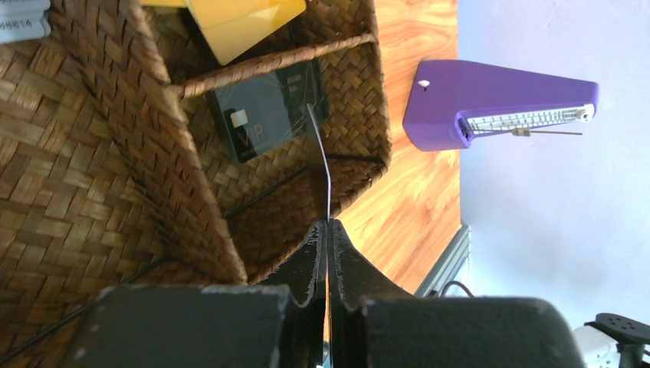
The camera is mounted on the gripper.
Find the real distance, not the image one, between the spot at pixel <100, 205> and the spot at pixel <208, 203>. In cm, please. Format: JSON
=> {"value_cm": 7.8}
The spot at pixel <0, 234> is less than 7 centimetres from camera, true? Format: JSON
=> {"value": false}
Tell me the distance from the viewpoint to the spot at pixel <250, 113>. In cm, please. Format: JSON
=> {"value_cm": 21.0}
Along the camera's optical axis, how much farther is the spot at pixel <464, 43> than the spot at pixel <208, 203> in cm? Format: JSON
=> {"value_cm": 45.6}
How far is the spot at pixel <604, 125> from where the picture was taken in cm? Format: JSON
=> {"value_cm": 52.5}
